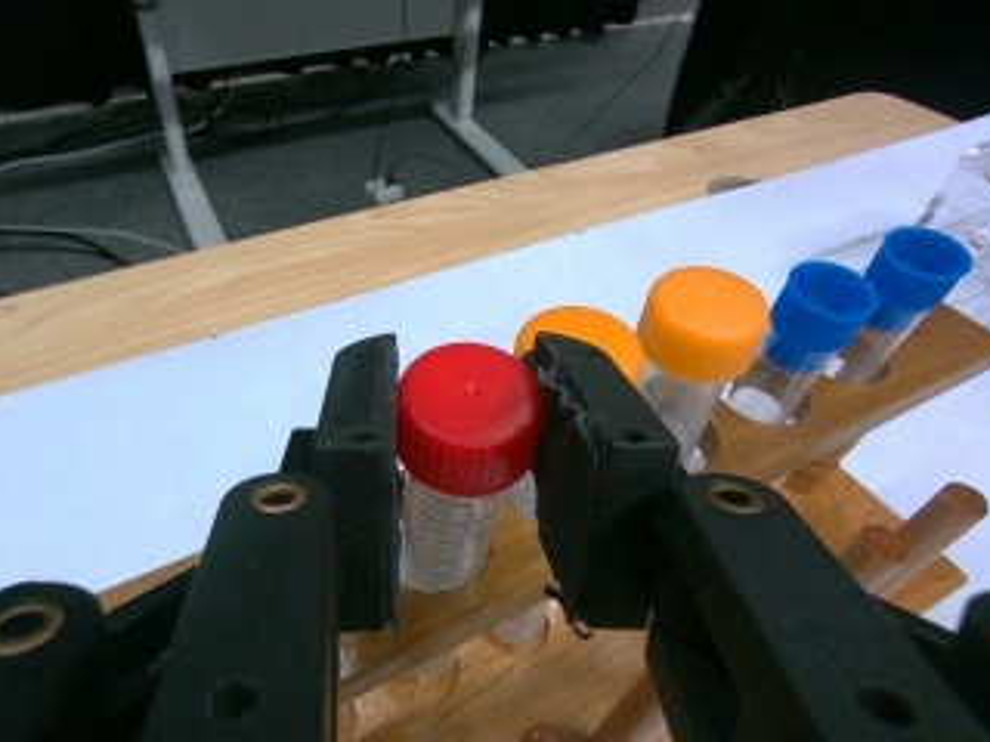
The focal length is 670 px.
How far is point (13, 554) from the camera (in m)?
0.218
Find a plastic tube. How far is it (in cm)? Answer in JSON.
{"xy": [827, 301], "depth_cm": 13.1}
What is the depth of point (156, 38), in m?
1.365
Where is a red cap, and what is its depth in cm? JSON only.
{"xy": [468, 391], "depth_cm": 8.8}
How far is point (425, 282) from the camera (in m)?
0.327
